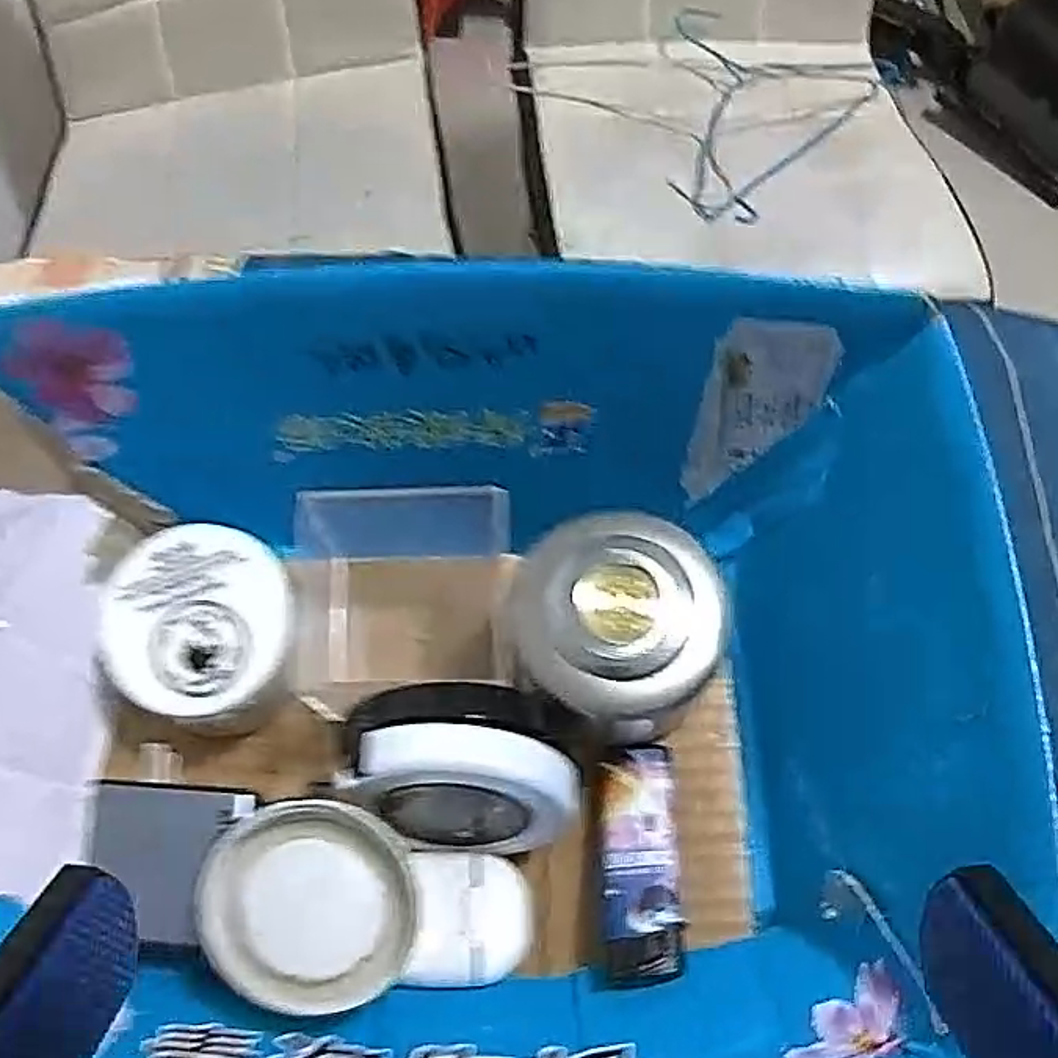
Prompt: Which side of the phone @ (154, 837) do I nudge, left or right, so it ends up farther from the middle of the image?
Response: right

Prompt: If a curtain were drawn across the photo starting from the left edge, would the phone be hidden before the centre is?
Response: yes

